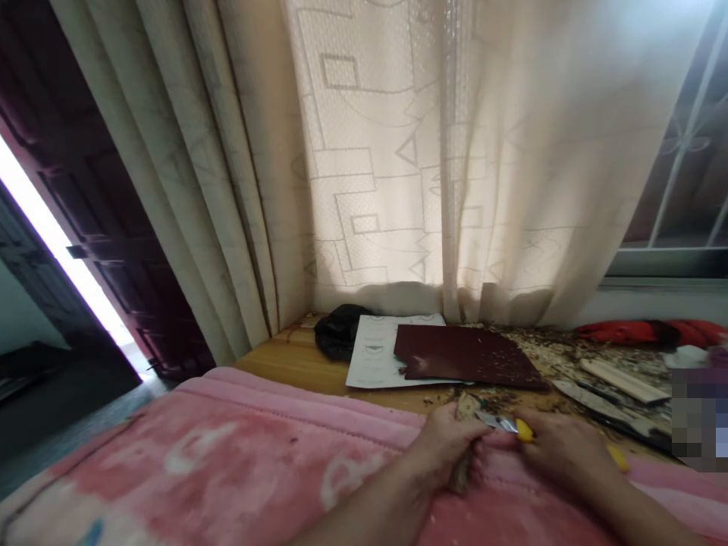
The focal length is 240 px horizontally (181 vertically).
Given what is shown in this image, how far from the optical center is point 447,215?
1.507 feet

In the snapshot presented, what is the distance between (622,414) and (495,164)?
1.872ft

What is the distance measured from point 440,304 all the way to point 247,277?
0.48 m

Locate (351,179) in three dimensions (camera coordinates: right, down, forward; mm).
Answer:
(-25, -271, 521)

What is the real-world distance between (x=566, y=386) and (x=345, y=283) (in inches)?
20.91

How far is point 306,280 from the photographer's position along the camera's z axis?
2.435ft

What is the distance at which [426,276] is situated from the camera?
61.9 centimetres

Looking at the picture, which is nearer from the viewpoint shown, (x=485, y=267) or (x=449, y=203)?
(x=449, y=203)

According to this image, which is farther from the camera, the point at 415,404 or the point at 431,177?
the point at 431,177

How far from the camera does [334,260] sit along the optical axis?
625mm

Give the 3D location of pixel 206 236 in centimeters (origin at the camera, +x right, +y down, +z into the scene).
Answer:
(-37.2, -11.4, 58.4)

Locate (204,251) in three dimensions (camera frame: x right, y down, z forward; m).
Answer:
(-0.386, -0.068, 0.600)

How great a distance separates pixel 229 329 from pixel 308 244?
386 mm

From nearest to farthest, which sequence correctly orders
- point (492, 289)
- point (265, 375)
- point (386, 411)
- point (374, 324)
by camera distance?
1. point (386, 411)
2. point (265, 375)
3. point (492, 289)
4. point (374, 324)

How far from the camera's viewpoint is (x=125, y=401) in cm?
141.1

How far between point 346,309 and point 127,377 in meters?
1.75

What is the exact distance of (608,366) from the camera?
399mm

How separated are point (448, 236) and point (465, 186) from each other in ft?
0.41

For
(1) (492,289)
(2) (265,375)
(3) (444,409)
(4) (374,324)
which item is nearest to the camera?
(3) (444,409)

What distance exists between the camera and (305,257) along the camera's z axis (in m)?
0.71

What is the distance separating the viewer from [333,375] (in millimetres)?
471

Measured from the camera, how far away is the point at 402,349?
0.52 m
